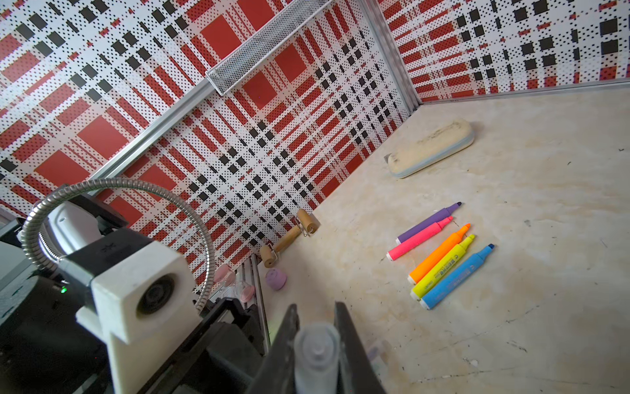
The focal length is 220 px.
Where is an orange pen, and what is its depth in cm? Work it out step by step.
Location: (453, 240)
Edges: (409, 281), (470, 224)
Span in pixels = sqrt((470 - 409)^2 + (281 - 224)^2) = 83 px
Physical span ≈ 12.5 cm
Depth = focal length * physical span / span in pixels = 220 * 12.5 / 83 = 33.1 cm
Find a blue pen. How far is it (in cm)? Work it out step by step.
Location: (447, 285)
Edges: (422, 306), (493, 245)
Span in pixels = sqrt((493 - 422)^2 + (306 - 245)^2) = 94 px
Physical span ≈ 12.2 cm
Depth = focal length * physical span / span in pixels = 220 * 12.2 / 94 = 28.6 cm
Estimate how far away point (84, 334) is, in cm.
14.5
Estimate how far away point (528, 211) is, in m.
0.31
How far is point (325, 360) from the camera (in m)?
0.07
